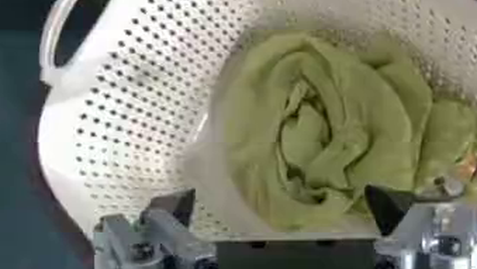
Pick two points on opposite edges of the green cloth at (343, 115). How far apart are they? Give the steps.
Physical size ~ 25.7 cm
Edges: (226, 155), (429, 87)
Apparent size = sqrt((429 - 226)**2 + (155 - 87)**2) = 214 px
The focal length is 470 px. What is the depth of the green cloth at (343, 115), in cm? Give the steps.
Distance from the camera = focal length * physical size / apparent size = 470 * 25.7 / 214 = 56.4 cm
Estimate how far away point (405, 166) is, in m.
0.47
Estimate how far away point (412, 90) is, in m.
0.48
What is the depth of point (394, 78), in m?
0.48
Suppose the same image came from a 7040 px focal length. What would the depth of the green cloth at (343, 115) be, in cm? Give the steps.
Distance from the camera = focal length * physical size / apparent size = 7040 * 25.7 / 214 = 845.5 cm
